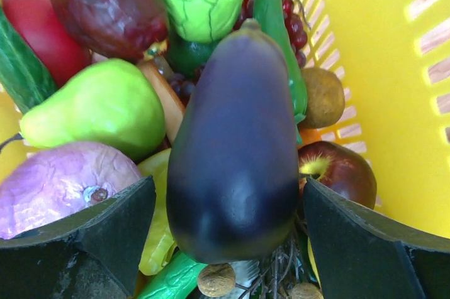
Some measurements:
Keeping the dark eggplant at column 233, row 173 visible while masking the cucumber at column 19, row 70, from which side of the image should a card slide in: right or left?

left

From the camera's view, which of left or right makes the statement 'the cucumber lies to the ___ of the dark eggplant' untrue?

right

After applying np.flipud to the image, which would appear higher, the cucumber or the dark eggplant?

the dark eggplant

